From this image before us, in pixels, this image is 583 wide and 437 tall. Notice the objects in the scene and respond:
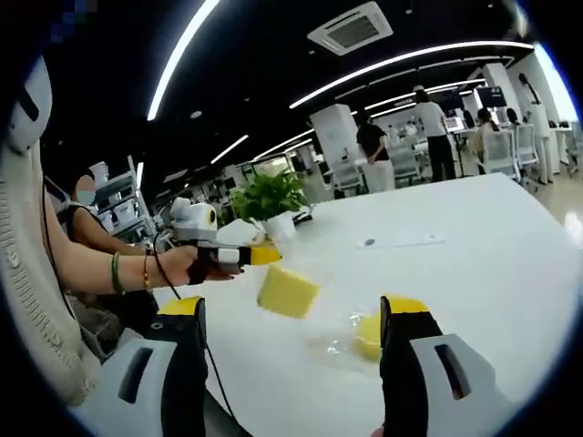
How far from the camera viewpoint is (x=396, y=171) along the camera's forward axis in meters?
2.908

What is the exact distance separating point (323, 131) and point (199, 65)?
4050mm

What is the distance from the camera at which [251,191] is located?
0.836m

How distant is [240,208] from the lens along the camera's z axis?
2.910ft

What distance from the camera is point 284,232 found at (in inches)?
35.11

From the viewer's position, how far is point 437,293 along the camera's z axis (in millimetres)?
275

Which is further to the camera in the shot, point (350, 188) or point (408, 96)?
point (408, 96)

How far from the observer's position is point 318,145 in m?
5.419

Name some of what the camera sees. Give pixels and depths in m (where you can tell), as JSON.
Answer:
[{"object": "yellow block", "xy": [289, 292], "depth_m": 0.279}, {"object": "white table", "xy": [473, 264]}]

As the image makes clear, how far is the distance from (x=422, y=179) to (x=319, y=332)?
3.337 m

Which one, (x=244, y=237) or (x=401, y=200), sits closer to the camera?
(x=401, y=200)

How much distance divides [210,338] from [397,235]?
0.626 m

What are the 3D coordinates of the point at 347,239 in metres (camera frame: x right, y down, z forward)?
(0.198, 0.087, 0.671)

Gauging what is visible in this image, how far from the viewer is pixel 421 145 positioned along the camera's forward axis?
2598 mm

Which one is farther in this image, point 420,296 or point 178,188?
point 178,188

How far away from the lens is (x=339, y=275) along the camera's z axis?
49.1cm

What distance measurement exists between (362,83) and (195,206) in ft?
19.110

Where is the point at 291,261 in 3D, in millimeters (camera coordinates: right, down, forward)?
(-6, 164, 676)
